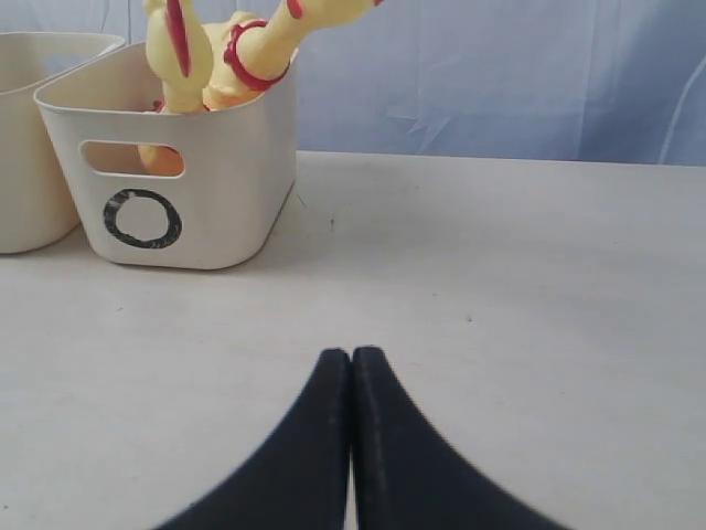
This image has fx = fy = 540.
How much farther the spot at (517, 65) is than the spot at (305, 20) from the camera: 367mm.
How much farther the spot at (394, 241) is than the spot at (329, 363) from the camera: 411mm.
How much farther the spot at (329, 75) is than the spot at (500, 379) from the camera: 399mm.
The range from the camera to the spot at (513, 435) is 331mm.
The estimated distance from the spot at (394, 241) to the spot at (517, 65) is 352mm.
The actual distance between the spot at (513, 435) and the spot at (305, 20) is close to 289mm.
